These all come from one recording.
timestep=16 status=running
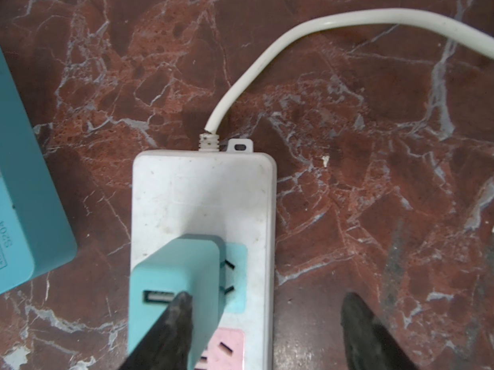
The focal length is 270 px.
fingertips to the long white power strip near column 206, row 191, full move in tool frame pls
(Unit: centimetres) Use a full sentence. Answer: The arm brings its fingertips to the long white power strip near column 206, row 191 by translating the gripper 2.9 centimetres left, 0.4 centimetres up and 5.9 centimetres forward.
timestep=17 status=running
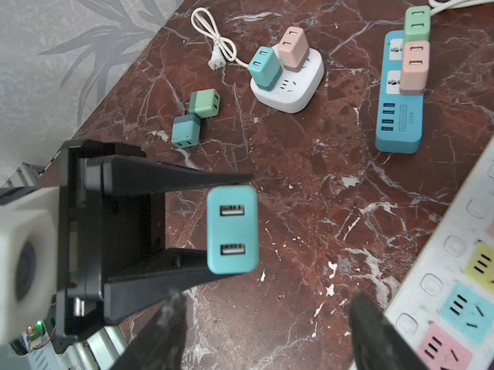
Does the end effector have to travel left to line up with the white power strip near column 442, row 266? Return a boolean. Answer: False
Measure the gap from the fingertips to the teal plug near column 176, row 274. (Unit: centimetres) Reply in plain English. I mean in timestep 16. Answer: Distance from the fingertips to the teal plug near column 176, row 274: 3.3 centimetres.
